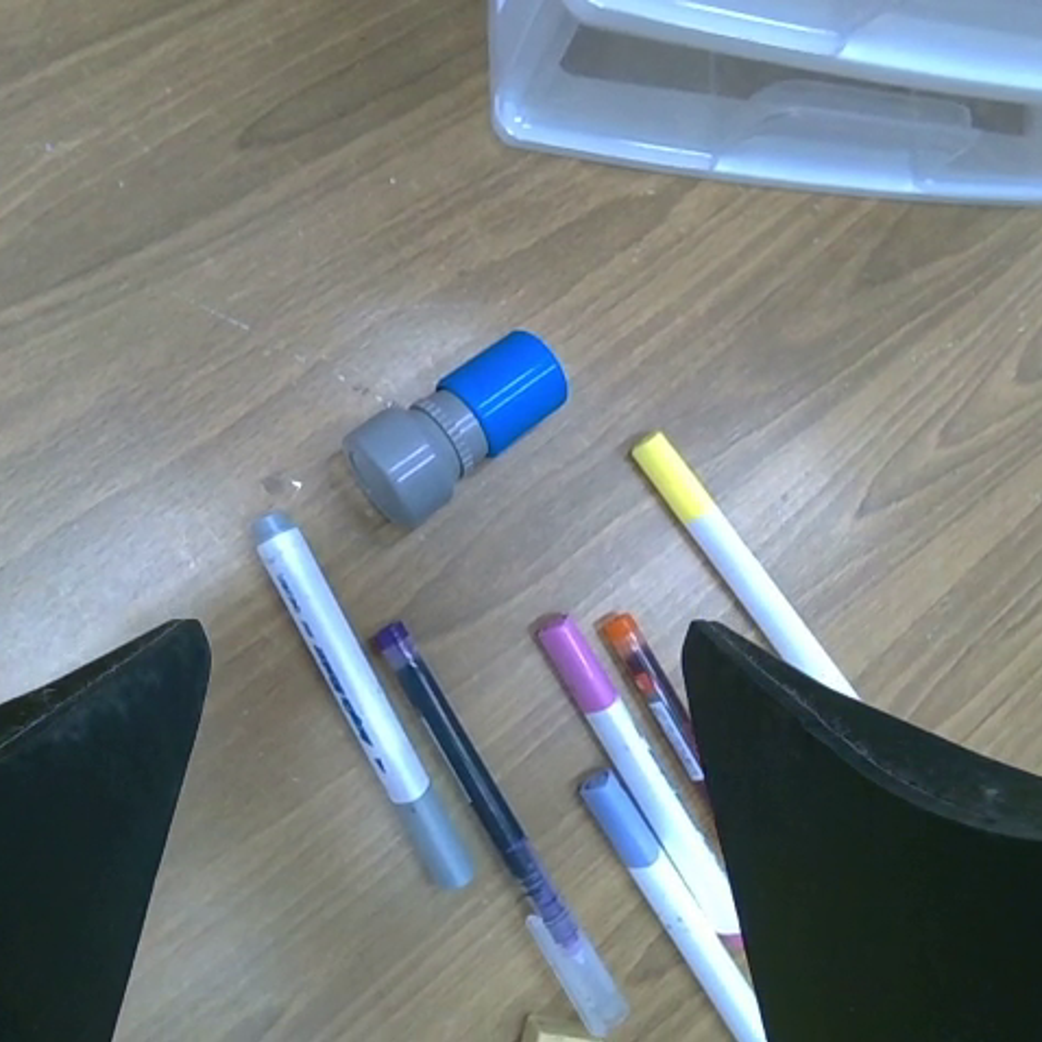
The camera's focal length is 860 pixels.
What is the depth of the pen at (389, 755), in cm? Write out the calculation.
Actual span ~ 12.2 cm
Opposite edges: (265, 515), (459, 888)
Span in the image = sqrt((459 - 265)**2 + (888 - 515)**2) = 420 px
Distance = focal length * actual span / span in the image = 860 * 12.2 / 420 = 25.0 cm
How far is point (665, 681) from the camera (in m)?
0.273
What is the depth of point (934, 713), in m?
0.307
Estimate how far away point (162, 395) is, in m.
0.246
